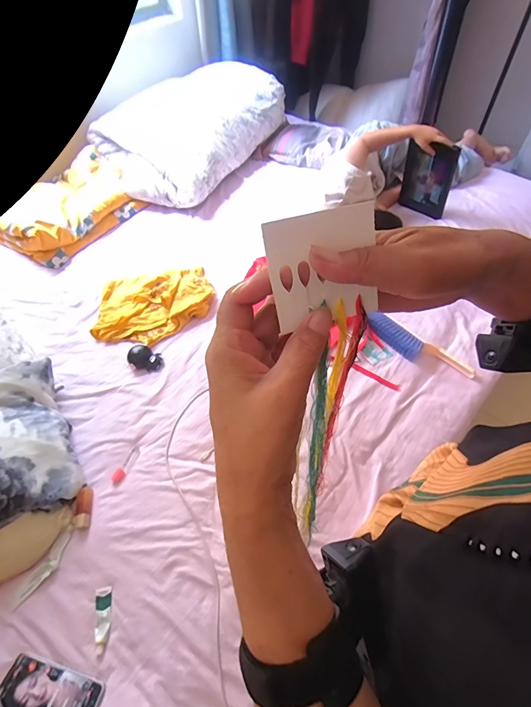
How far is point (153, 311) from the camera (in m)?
1.016
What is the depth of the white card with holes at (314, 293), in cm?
20.1
